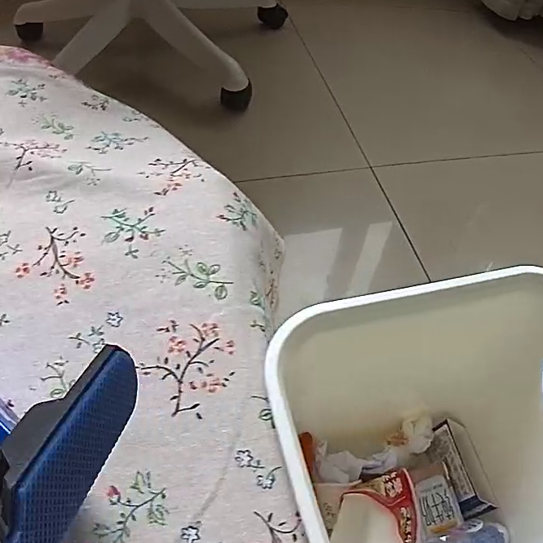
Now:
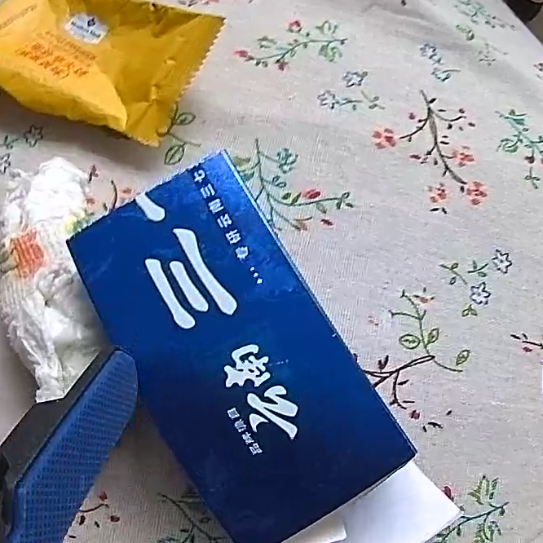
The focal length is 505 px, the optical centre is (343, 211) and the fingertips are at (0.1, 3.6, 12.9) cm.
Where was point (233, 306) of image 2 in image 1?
out of view
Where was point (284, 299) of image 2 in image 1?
out of view
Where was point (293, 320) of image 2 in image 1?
out of view
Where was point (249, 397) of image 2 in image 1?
out of view
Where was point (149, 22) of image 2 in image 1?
out of view
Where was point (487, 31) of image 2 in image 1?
[110, 155]
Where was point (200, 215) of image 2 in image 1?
out of view
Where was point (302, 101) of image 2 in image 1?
out of view
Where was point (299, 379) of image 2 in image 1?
out of view
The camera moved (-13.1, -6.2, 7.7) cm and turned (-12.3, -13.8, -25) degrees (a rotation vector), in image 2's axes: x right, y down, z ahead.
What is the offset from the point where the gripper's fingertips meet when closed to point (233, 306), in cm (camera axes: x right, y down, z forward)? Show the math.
Same point in image 1: out of view, so can't triangulate
Depth ~ 13.0 cm
Right of the camera = (x - centre x) * depth / focal length = (233 - 343) * 13.0 / 505 = -2.8 cm
Down from the camera = (y - centre y) * depth / focal length = (306 - 211) * 13.0 / 505 = 2.4 cm
From the fingertips = (right, down, depth) - fingertips = (-2.8, 2.4, 13.0) - (0.1, 3.6, 12.9) = (-2.9, -1.2, 0.1) cm
If I closed now, would that point be between the fingertips? maybe
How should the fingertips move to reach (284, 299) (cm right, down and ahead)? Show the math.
Same point in image 1: out of view, so can't triangulate
Depth ~ 13.4 cm
Right of the camera = (x - centre x) * depth / focal length = (284 - 343) * 13.4 / 505 = -1.6 cm
Down from the camera = (y - centre y) * depth / focal length = (299 - 211) * 13.4 / 505 = 2.3 cm
From the fingertips = (right, down, depth) - fingertips = (-1.6, 2.3, 13.4) - (0.1, 3.6, 12.9) = (-1.7, -1.3, 0.5) cm
If I closed now, would that point be between the fingertips? maybe
